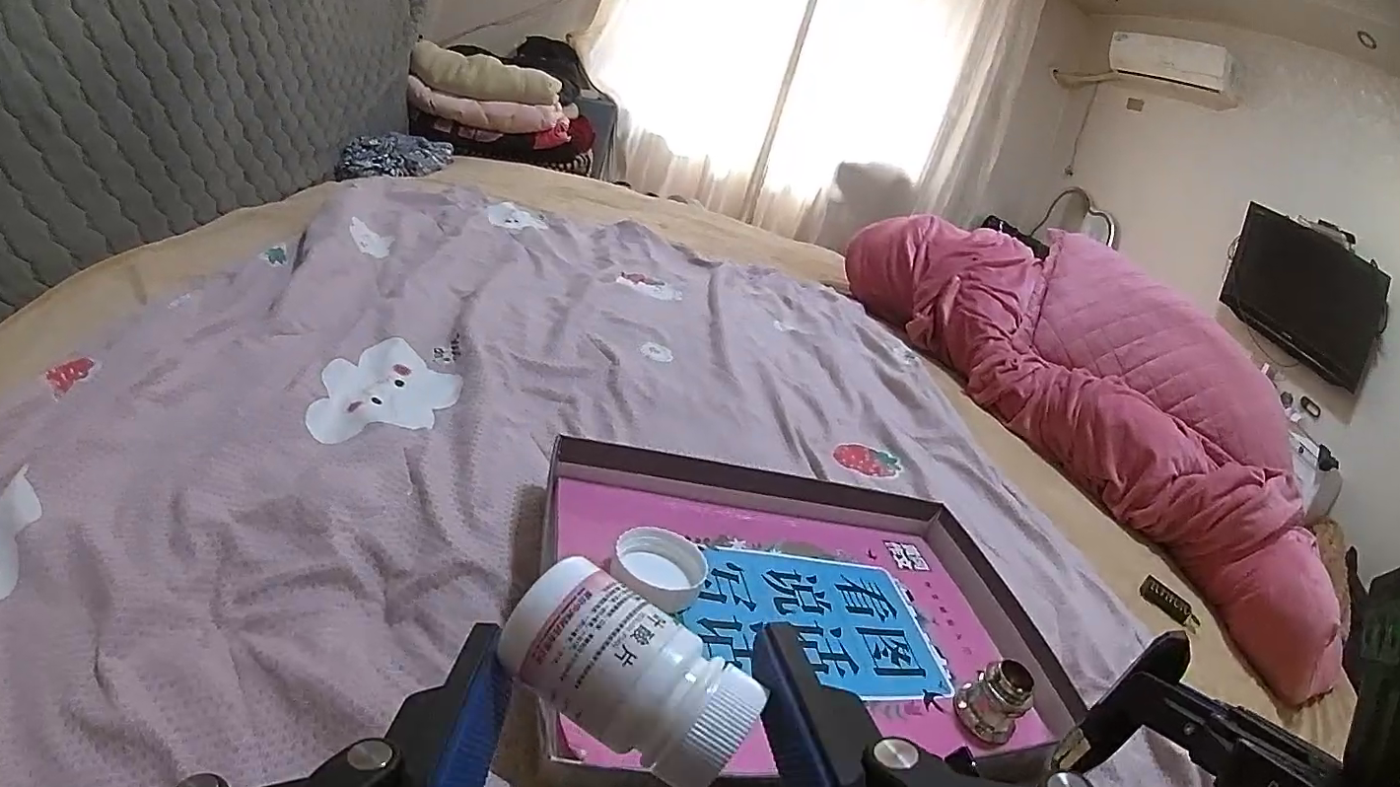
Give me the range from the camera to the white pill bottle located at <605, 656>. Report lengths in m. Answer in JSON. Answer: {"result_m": 0.100}
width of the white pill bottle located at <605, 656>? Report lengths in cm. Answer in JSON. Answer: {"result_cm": 2.5}
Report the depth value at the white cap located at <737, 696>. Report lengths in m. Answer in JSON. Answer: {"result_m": 0.098}
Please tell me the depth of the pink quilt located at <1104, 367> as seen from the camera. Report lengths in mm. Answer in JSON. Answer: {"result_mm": 794}
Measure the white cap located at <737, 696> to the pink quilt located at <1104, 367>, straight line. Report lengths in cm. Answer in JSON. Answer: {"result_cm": 107.4}
